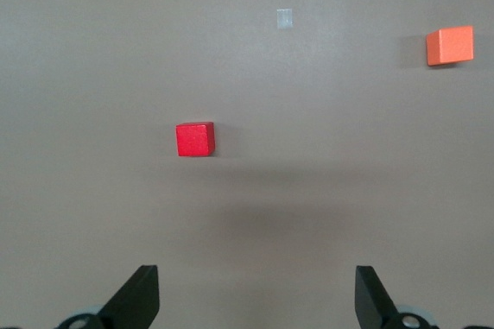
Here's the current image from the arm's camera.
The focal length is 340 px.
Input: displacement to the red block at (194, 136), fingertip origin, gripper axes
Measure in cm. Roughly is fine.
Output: 12 centimetres left; 5 centimetres up; 36 centimetres forward.
